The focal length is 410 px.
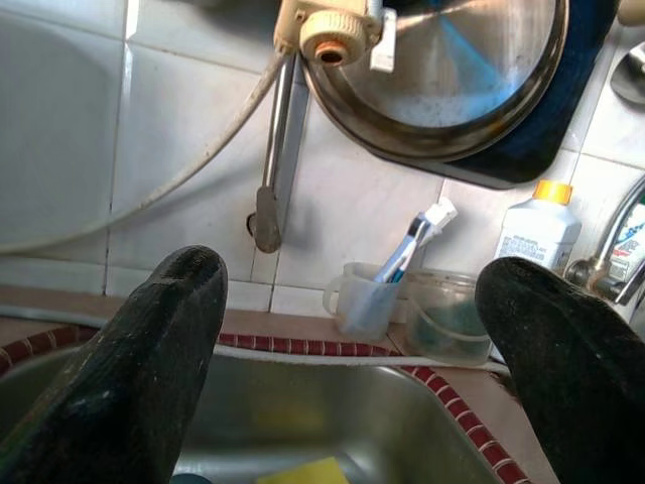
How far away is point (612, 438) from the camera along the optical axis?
62 millimetres

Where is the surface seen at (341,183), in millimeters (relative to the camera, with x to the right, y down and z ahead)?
(19, -68, 489)

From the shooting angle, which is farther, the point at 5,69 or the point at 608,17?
the point at 608,17

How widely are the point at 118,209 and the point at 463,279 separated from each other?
424mm

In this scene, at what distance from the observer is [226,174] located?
1.492ft

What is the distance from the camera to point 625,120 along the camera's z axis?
22.25 inches

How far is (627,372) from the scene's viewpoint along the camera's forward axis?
6.1cm

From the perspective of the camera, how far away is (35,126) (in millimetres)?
402

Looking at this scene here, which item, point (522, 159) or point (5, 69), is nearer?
point (5, 69)

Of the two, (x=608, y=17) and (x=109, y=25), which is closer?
(x=109, y=25)

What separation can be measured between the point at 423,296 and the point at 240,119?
267 mm

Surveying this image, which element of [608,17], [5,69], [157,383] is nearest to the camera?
[157,383]

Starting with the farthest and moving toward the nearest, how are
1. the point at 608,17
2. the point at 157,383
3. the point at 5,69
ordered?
the point at 608,17 → the point at 5,69 → the point at 157,383

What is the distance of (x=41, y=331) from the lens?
0.37 metres

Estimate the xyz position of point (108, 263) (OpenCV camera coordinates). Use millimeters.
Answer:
(-243, 27, 451)

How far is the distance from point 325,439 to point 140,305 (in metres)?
0.45

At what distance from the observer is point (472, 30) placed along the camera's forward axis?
0.39 m

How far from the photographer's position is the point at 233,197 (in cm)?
46.3

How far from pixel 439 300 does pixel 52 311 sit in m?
0.39

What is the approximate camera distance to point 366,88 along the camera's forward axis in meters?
0.41

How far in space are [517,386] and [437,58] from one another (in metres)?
0.38

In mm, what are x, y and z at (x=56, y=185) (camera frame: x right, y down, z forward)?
(-279, -57, 419)

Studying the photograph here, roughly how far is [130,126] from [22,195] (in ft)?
0.43
